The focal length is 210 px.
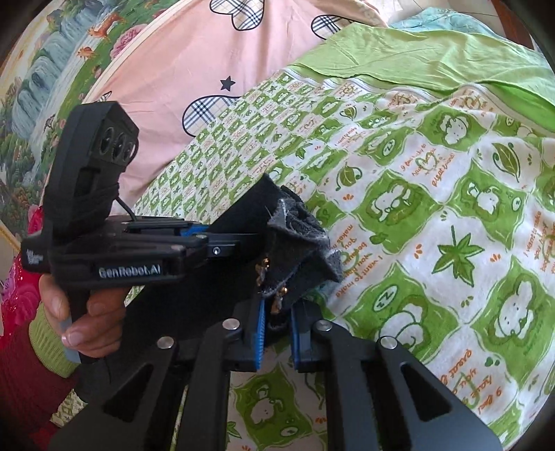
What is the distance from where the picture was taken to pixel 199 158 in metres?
0.473

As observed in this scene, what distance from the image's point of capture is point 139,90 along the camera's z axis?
16.72 inches

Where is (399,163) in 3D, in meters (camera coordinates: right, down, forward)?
(0.082, -0.043, 0.118)

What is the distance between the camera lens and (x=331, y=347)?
0.218 ft

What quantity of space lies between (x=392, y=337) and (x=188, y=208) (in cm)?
41.0

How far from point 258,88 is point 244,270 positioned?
500 mm

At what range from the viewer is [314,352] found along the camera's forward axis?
0.069 metres

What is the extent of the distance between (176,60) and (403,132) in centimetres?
62.3

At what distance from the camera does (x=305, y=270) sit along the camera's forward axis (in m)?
0.097

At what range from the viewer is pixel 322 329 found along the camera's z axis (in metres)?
0.076

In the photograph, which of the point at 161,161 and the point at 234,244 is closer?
the point at 234,244

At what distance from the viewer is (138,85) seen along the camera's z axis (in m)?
0.416

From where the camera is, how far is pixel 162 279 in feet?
0.303

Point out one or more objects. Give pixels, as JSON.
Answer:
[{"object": "pink star-print pillow", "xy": [194, 45]}]

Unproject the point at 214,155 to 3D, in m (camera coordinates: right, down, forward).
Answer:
(-0.133, -0.160, 0.435)

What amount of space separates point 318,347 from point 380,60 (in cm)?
42.8

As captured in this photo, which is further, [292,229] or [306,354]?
[292,229]

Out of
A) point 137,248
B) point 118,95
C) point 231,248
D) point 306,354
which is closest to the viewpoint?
point 306,354
